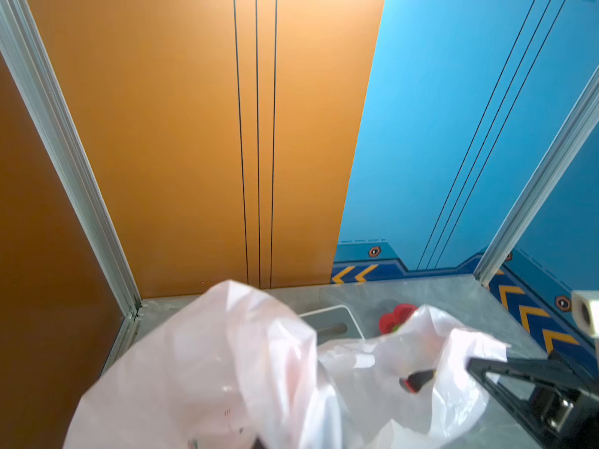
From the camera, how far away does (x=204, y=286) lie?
2.556 ft

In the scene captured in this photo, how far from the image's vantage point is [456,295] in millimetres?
850

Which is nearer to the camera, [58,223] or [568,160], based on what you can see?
[58,223]

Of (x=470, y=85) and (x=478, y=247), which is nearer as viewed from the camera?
(x=470, y=85)

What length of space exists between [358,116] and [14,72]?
618mm

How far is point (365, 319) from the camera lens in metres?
0.750

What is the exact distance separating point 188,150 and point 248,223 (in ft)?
0.740

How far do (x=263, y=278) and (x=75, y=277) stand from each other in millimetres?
456

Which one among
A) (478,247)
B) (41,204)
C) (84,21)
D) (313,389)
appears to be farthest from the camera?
(478,247)

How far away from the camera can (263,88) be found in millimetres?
507

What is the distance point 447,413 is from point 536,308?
814 millimetres

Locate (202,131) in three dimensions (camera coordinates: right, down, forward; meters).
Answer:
(-0.208, -0.186, 0.532)

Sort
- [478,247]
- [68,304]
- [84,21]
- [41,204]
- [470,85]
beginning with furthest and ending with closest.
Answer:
[478,247]
[470,85]
[68,304]
[41,204]
[84,21]

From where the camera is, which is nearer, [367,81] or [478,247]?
[367,81]

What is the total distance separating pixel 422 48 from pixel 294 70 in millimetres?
278

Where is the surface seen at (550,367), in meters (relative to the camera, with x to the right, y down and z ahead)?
(0.235, 0.125, 0.241)

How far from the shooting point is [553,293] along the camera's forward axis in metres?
0.749

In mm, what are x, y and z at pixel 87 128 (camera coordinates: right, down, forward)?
(-420, -178, 492)

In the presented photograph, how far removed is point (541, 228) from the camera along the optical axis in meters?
0.776

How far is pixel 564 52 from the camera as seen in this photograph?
1.932ft

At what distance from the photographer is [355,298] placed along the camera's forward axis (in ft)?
2.643

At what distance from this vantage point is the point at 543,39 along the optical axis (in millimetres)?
564

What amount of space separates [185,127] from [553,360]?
641 mm
